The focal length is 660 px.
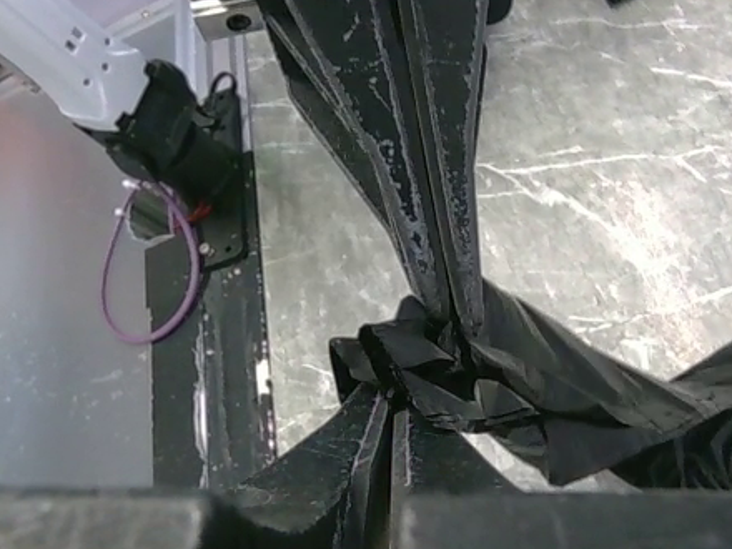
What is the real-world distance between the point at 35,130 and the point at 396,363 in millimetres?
827

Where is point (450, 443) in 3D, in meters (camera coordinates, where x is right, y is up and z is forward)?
(0.012, -0.025, 0.095)

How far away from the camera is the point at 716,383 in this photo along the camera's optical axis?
39.8 centimetres

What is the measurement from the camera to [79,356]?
65.6 centimetres

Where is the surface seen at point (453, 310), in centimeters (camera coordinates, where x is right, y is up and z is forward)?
(1.9, -0.8, 13.7)

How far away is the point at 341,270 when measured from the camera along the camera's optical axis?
0.56m

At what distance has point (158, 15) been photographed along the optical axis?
811 millimetres

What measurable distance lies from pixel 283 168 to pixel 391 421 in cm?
54.9

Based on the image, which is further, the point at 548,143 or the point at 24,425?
the point at 24,425

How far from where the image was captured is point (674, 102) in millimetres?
487

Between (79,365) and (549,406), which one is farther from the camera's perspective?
(79,365)

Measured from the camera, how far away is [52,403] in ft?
2.13

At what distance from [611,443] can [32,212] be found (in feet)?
2.48

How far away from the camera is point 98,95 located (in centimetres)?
50.6

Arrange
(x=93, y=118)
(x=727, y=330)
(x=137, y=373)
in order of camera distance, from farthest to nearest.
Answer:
(x=137, y=373)
(x=93, y=118)
(x=727, y=330)

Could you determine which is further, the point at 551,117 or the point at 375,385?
the point at 551,117

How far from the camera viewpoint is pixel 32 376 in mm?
675

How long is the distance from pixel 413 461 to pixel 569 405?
0.09 m

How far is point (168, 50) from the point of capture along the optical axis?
30.69 inches

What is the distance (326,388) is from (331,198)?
174 mm

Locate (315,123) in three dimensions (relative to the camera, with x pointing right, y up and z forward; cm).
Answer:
(-1.2, 3.7, 16.4)

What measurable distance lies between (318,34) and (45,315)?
0.68m

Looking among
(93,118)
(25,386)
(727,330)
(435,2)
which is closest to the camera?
(435,2)
